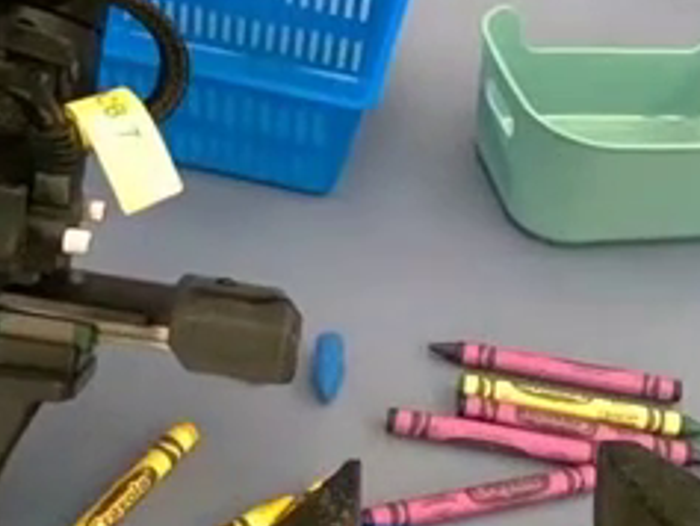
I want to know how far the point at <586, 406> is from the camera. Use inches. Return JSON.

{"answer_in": 12.8}

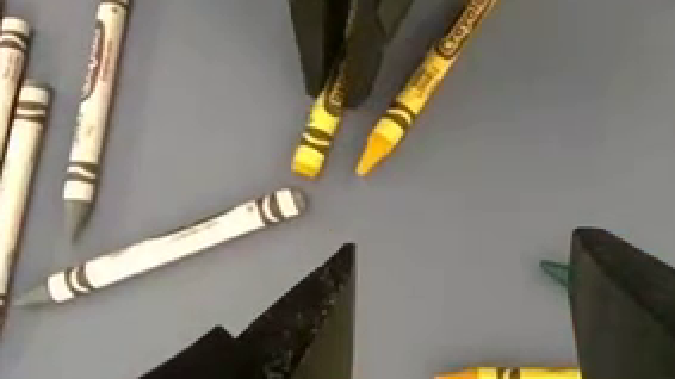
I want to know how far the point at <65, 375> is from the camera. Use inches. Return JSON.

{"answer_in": 9.2}

